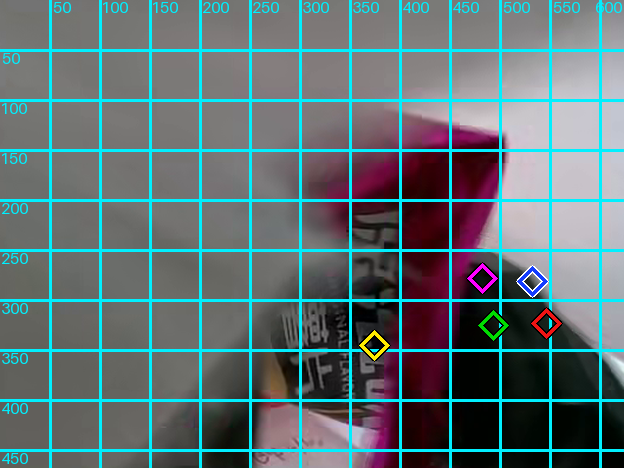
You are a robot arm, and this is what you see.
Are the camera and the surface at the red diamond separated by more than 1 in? yes
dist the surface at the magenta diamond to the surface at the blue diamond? around 0.3 in
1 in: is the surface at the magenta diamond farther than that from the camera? yes
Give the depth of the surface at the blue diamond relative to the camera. around 2.7 in
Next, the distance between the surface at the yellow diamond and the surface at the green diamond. around 1.0 in
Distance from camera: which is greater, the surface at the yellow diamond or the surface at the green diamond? the surface at the yellow diamond
